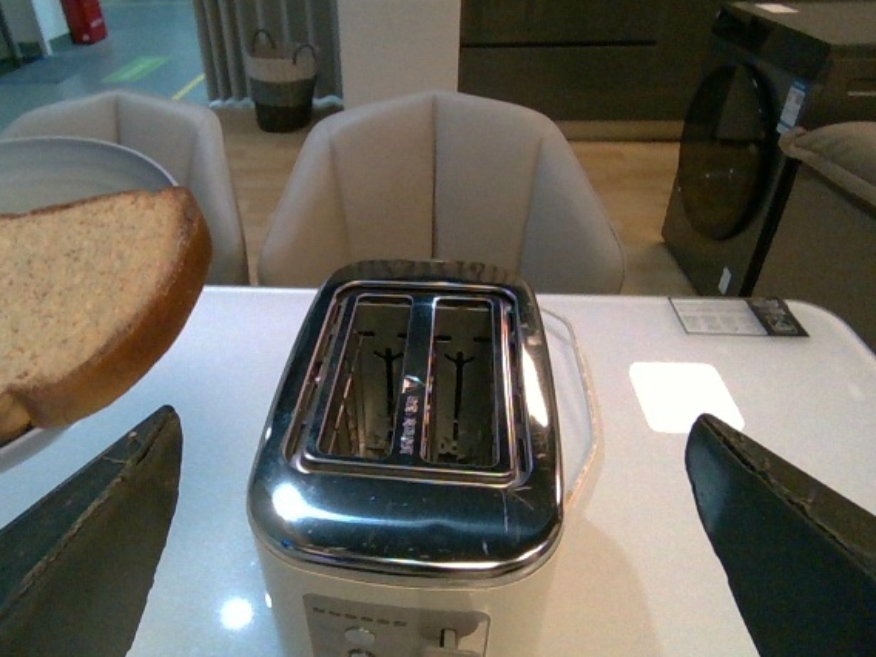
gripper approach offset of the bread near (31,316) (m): 0.112
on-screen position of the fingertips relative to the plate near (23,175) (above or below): below
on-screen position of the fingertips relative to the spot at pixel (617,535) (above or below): above
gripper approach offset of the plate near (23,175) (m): 0.225
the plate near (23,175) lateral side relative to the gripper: left
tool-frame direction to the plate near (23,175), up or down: down
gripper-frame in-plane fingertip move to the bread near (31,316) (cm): 13.6 left and 4.9 down
